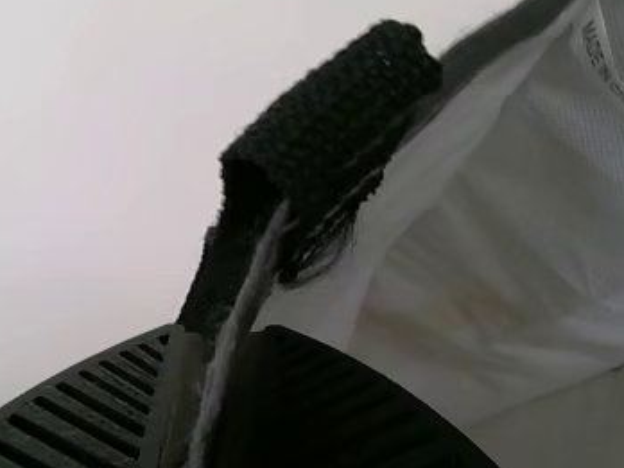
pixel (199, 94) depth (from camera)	0.410 m
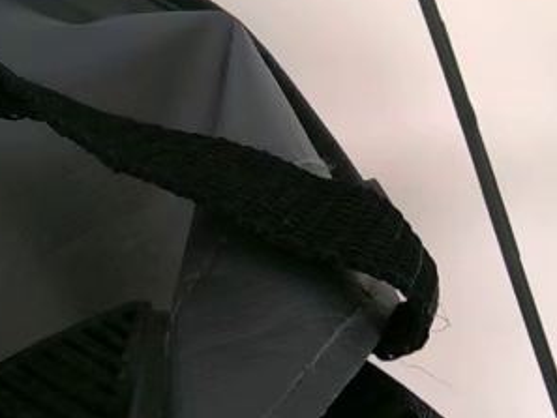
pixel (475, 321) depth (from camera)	0.476 m
